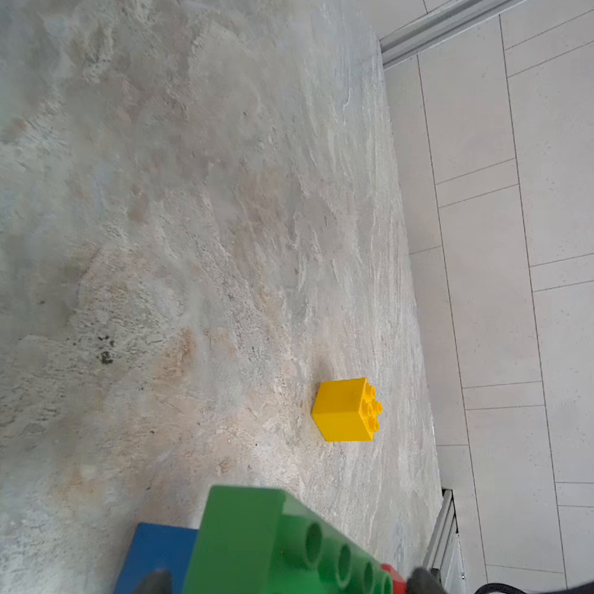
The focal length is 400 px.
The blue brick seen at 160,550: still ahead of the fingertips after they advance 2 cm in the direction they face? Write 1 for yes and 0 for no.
1

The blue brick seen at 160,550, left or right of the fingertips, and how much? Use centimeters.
left 4.5

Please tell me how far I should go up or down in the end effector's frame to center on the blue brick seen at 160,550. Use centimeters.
down 3.4

